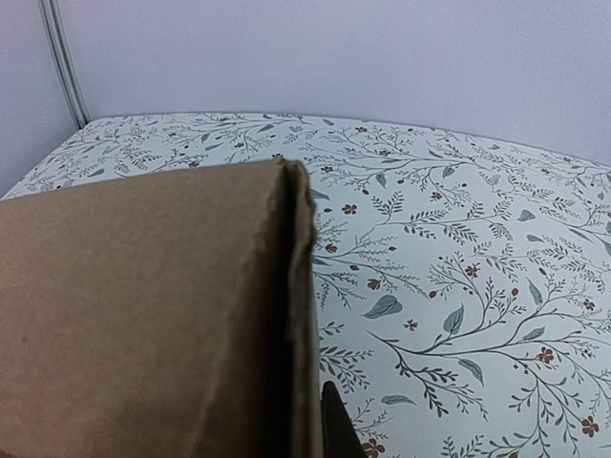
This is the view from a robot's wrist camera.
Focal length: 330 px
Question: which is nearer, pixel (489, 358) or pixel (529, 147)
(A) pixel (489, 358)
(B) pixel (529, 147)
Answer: (A)

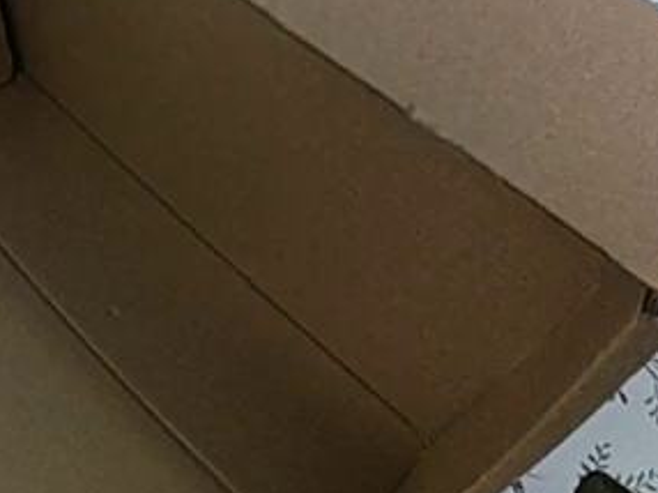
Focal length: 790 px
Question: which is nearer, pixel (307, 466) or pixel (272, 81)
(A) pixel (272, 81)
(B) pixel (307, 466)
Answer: (A)

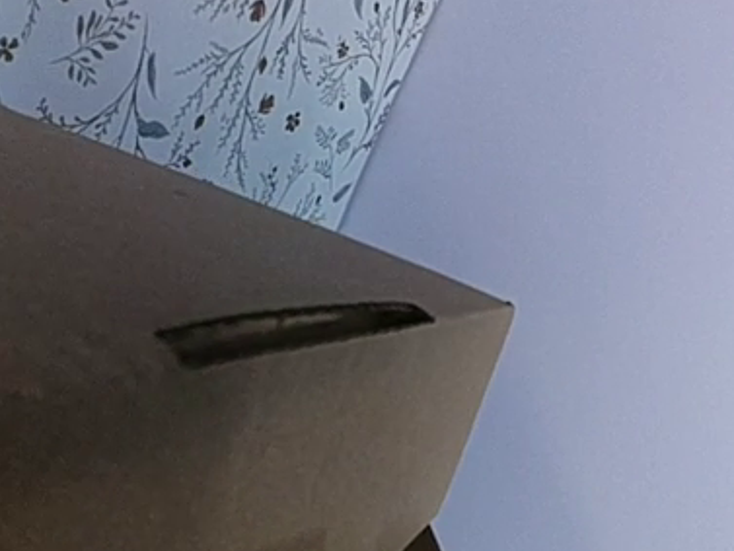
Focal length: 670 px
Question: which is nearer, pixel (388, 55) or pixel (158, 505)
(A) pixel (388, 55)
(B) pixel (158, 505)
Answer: (B)

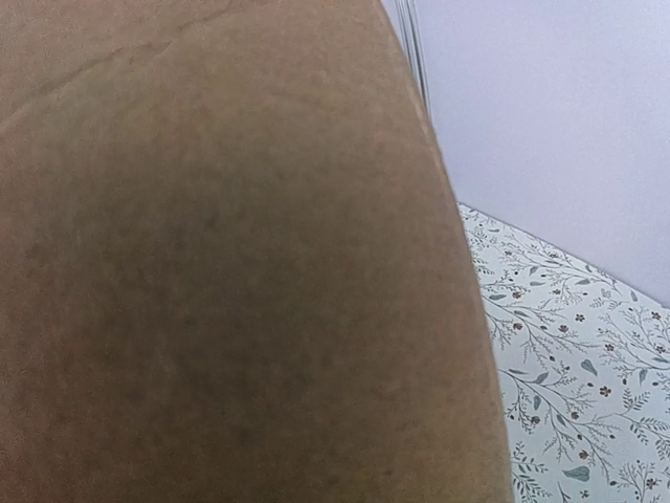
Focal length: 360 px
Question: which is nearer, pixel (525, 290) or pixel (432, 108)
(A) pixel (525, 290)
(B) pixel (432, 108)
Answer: (A)

